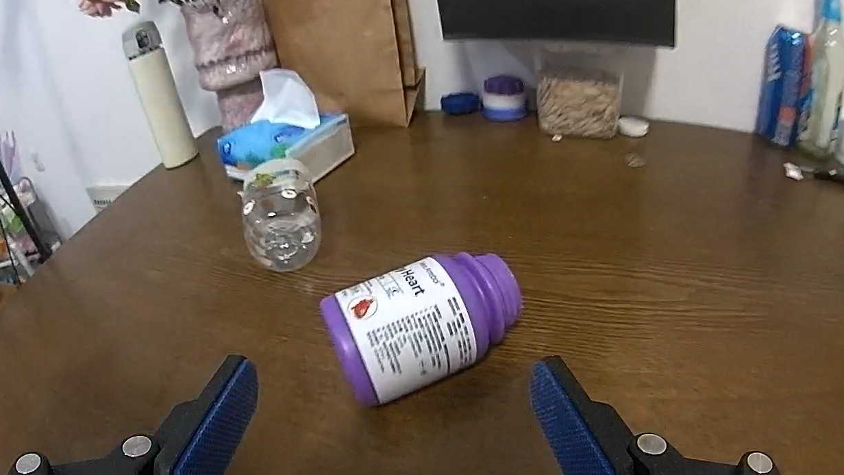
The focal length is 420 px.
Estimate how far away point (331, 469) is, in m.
0.190
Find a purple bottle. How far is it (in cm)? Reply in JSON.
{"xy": [406, 328], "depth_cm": 19.1}
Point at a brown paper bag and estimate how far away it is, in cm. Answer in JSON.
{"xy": [338, 0], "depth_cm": 48.1}
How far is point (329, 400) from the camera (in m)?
0.226
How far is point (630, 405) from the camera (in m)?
0.188
